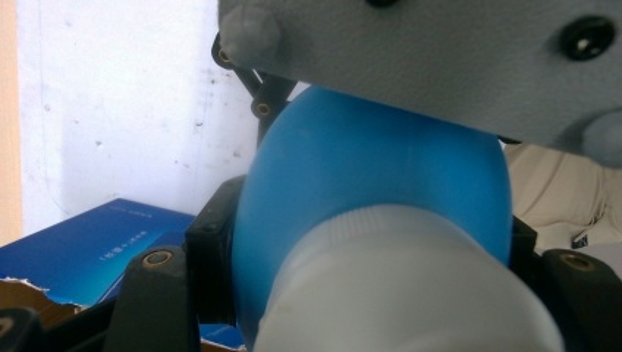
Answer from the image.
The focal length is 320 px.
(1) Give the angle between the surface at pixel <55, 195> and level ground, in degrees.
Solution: around 0°
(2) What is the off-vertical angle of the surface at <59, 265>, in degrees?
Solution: around 2°
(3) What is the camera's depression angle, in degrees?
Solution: around 76°
